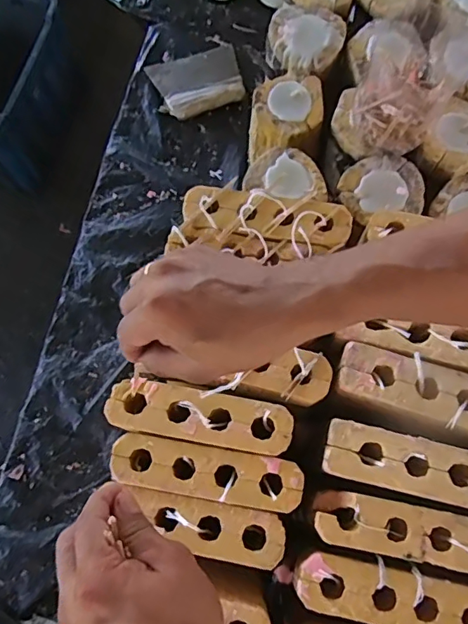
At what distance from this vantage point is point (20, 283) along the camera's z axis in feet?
4.761

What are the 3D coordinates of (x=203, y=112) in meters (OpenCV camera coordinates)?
(-0.045, -0.292, 0.741)

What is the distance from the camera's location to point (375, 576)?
0.379m

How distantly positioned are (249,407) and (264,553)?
0.384 feet

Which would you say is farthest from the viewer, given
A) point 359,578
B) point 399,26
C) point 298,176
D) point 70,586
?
point 399,26

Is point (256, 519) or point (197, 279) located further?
point (256, 519)

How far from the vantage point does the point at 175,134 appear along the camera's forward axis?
73.8 centimetres

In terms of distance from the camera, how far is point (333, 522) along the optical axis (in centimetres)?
39.1

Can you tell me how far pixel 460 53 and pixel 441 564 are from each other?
542mm

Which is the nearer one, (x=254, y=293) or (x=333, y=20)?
(x=254, y=293)

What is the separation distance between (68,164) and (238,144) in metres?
0.921

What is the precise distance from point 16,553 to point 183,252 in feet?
1.503

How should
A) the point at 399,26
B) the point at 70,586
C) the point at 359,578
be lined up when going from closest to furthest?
the point at 70,586 → the point at 359,578 → the point at 399,26

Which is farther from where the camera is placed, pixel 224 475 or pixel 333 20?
pixel 333 20

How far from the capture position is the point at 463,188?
1.775ft

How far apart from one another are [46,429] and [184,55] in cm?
59.1

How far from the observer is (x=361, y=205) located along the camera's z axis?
529 mm

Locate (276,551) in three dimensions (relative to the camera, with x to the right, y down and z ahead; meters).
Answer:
(0.034, 0.192, 0.382)

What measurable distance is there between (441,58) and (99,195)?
1.519 feet

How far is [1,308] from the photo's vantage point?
56.14 inches

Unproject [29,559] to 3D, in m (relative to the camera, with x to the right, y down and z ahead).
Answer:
(-0.242, 0.293, 0.559)

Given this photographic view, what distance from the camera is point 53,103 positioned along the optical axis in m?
1.444

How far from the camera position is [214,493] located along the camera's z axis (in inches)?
15.62
